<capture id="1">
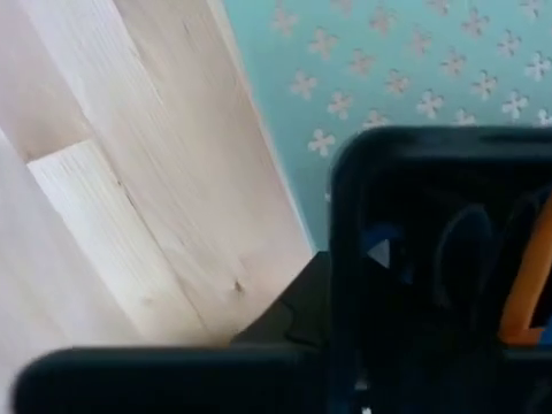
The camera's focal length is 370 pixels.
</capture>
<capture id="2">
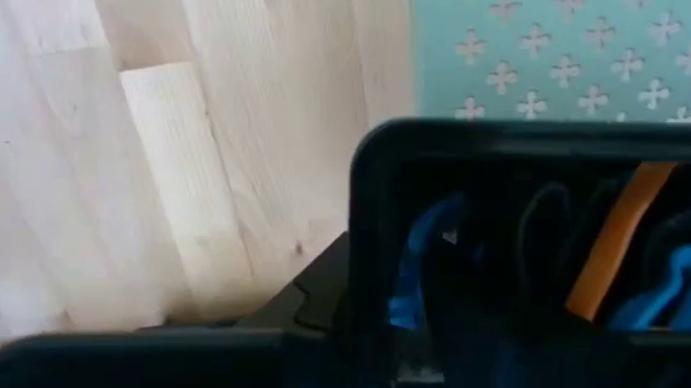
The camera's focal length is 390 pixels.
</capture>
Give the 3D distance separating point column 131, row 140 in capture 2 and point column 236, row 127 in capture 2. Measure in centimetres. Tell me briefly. About 6.6 centimeters apart.
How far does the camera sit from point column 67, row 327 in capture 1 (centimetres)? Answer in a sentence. That's 27.7 centimeters.
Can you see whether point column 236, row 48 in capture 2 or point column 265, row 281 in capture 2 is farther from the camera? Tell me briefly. Point column 265, row 281 in capture 2.
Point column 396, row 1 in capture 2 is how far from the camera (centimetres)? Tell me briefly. Looks like 21.2 centimeters.
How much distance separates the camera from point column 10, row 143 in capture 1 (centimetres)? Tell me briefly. Roughly 23.4 centimeters from the viewpoint.
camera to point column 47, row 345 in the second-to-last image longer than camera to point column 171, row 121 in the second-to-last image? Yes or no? yes
